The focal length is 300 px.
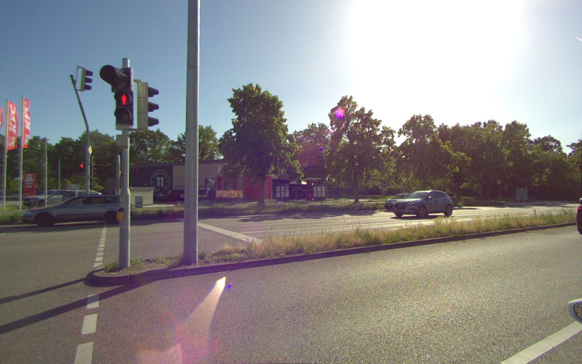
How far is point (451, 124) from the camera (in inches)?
2214

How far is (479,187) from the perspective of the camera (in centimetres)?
5978

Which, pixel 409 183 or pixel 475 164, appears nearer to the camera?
pixel 475 164

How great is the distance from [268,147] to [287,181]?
46.2ft

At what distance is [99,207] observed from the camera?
1517cm

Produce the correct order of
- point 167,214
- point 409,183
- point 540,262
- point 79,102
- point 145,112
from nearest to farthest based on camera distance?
point 145,112 → point 540,262 → point 79,102 → point 167,214 → point 409,183

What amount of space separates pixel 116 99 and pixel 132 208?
12608 millimetres

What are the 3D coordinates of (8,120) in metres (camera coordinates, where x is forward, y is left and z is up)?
(25.33, 24.21, 5.20)

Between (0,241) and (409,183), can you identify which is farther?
(409,183)

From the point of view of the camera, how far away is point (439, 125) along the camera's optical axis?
2272 inches

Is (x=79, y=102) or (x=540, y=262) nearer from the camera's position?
(x=540, y=262)

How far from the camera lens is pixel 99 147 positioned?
2673 inches

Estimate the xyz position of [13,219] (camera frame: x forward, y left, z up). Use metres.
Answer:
(15.54, 14.55, -1.78)

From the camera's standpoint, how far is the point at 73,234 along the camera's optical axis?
989 centimetres

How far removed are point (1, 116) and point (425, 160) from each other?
44671 millimetres

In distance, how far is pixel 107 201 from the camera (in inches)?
616

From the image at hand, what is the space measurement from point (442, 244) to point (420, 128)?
33119mm

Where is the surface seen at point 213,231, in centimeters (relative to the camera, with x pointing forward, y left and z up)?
(1074, 285, -162)

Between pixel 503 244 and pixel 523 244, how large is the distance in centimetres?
55

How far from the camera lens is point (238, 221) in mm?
14363

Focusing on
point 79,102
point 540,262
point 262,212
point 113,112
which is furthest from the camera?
point 262,212

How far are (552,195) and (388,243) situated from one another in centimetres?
6979

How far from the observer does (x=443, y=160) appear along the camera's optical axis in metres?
38.5
